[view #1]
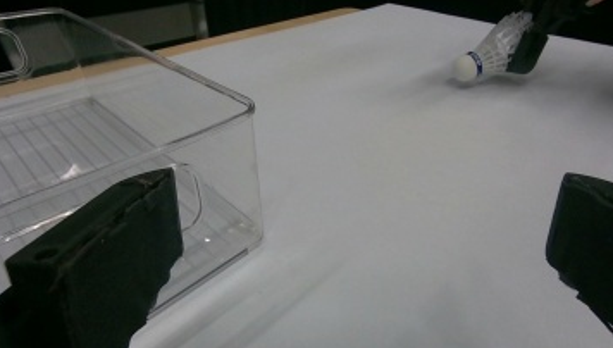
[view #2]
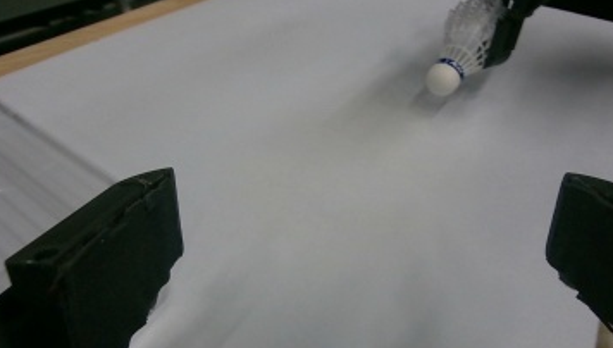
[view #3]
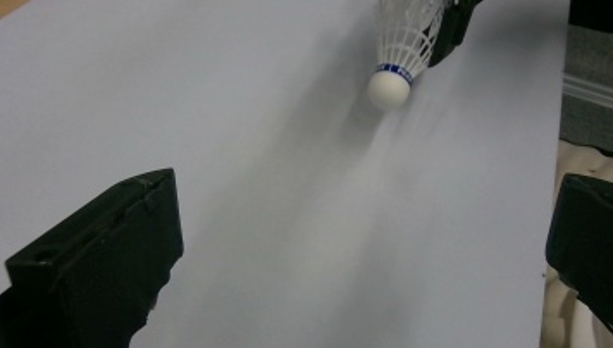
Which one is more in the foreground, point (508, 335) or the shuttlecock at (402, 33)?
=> That would be point (508, 335).
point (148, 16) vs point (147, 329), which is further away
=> My answer is point (148, 16).
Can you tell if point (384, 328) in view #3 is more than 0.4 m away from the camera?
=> no
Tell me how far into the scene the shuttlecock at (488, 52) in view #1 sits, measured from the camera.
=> It's about 0.348 m away.
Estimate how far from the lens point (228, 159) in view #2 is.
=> It's about 0.274 m away.
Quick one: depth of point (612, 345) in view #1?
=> About 0.150 m from the camera.
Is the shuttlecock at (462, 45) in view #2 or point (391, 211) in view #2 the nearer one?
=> Pretty sure it's point (391, 211) in view #2.
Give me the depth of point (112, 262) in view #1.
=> 0.066 m from the camera.
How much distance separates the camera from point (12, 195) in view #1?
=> I'd say 0.236 m.
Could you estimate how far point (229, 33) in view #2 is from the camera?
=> It's 0.426 m away.
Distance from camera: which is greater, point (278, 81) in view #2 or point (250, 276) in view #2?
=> Point (278, 81) in view #2 is the farther one.
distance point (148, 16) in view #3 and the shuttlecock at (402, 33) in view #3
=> Looks like 0.256 m.
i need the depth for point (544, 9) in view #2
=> I'd say 0.483 m.
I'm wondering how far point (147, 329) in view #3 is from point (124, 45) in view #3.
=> It comes to 0.251 m.
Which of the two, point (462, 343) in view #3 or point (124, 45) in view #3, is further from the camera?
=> The more distant is point (124, 45) in view #3.
